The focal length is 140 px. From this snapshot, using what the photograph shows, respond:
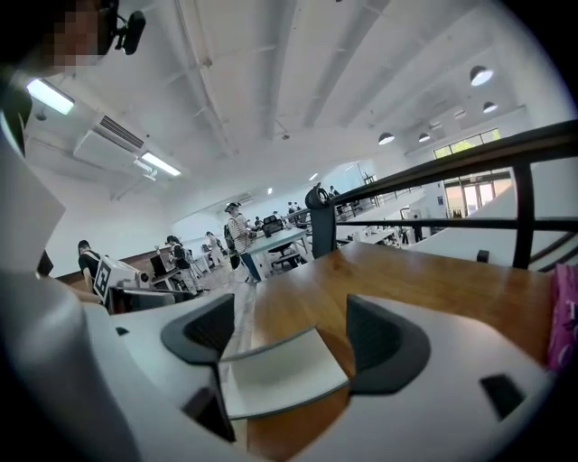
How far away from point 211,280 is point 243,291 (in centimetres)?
196.9

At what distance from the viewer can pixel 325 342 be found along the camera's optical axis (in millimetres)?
229

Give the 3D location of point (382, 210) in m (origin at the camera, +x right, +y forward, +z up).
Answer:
(3.882, 4.994, 0.741)

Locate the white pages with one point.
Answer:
(279, 373)

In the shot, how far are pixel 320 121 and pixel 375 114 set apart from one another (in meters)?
1.94

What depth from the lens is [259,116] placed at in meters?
2.79

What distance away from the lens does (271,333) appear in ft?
0.99

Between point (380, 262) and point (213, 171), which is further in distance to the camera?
point (213, 171)

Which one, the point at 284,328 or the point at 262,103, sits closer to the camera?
the point at 284,328

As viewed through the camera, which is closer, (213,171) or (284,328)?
(284,328)

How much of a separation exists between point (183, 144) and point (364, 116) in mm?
5443

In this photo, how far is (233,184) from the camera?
3.85 metres

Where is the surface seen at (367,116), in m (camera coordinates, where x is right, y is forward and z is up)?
(2.661, 3.484, 3.820)

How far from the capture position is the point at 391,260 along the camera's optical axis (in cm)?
41.6

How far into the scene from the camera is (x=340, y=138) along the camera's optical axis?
430.1cm

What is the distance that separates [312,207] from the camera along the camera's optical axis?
1.10 metres

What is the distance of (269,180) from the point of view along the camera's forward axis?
408.3 cm

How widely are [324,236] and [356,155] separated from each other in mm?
5128
